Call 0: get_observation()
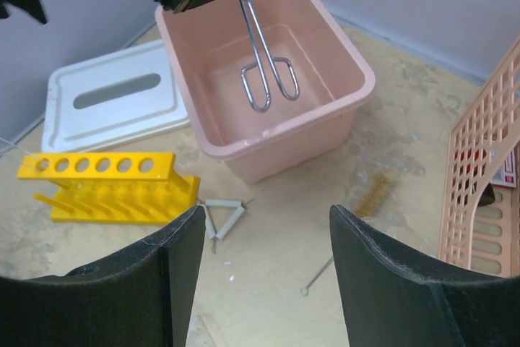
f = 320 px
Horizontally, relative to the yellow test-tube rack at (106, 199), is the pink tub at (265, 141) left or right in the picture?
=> Right
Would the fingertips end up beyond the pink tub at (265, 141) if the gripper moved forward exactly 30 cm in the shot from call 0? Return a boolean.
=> True
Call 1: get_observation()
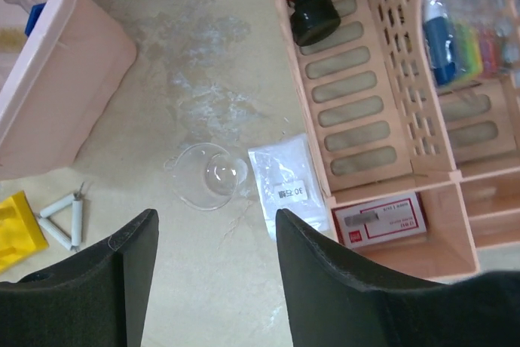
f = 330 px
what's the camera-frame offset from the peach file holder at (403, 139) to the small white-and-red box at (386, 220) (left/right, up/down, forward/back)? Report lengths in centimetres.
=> Left by 1.8 cm, then down by 7.2 cm, then back by 0.5 cm
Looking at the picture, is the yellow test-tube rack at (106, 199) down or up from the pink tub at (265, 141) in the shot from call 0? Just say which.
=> Down
